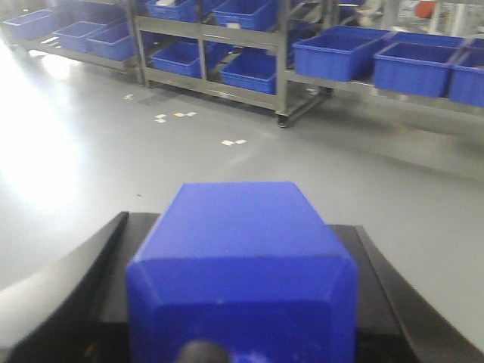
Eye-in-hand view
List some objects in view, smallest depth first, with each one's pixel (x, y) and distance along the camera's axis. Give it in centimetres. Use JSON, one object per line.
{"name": "blue plastic bin", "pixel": [466, 86], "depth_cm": 174.3}
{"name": "blue plastic bin", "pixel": [421, 69], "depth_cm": 181.9}
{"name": "blue plastic bin", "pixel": [336, 57], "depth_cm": 202.3}
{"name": "metal shelving rack", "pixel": [260, 38], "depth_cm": 233.4}
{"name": "blue plastic bin", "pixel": [369, 33], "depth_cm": 238.6}
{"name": "blue plastic bin", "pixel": [253, 70], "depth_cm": 277.7}
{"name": "blue plastic bin", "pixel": [116, 43], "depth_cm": 295.2}
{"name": "blue plastic bin", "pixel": [180, 57], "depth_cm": 309.7}

